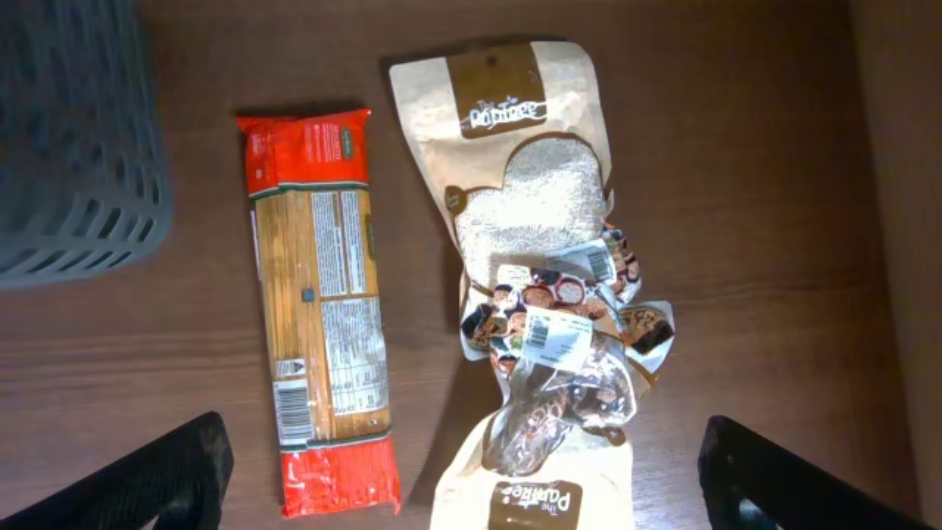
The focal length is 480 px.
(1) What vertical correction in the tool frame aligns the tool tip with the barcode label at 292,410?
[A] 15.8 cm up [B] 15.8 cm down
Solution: [B]
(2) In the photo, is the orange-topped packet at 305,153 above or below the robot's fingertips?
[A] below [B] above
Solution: [B]
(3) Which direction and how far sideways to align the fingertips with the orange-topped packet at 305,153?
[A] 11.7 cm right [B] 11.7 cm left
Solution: [B]
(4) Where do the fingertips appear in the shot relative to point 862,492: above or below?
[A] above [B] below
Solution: [A]
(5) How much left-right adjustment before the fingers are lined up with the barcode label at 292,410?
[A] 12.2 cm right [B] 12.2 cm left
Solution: [B]
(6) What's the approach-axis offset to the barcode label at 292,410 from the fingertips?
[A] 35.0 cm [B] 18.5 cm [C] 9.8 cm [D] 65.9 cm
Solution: [B]
